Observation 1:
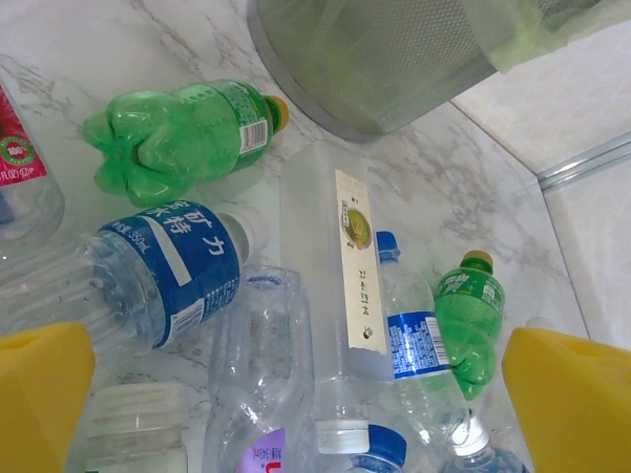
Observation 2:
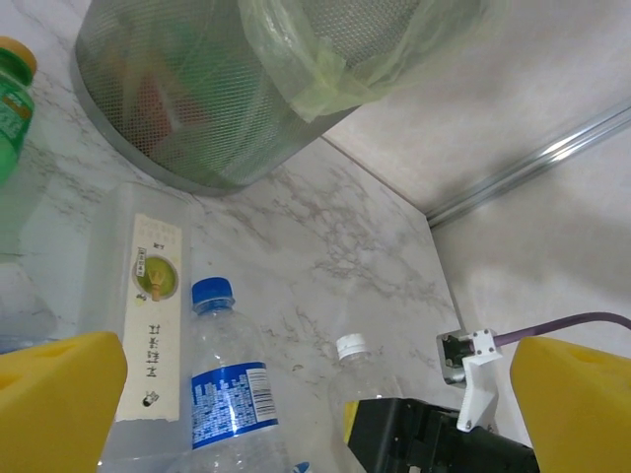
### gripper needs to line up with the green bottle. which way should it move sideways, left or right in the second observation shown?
Left

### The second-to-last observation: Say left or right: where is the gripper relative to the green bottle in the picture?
Right

